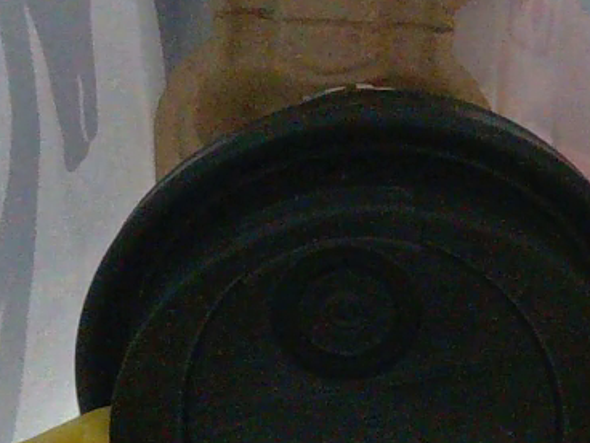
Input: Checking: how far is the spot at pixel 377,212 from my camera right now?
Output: 69 millimetres
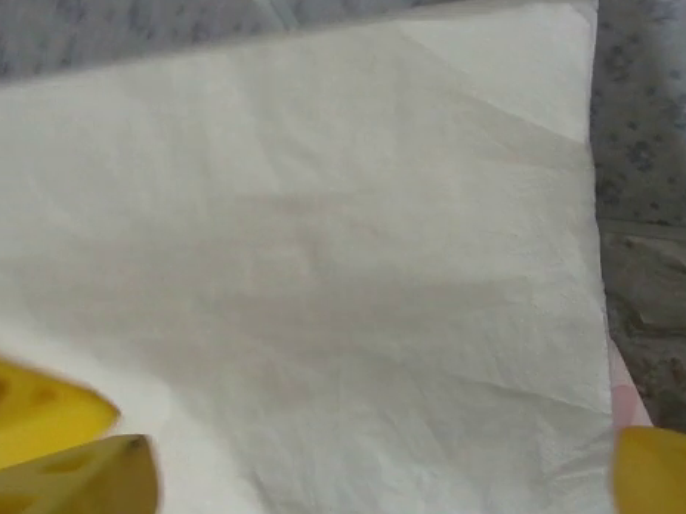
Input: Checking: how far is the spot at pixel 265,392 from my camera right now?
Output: 151 millimetres
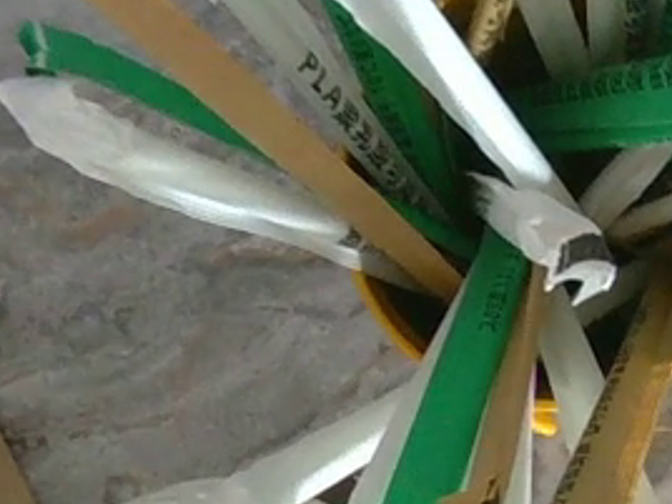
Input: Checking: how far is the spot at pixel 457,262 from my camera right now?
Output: 212 millimetres
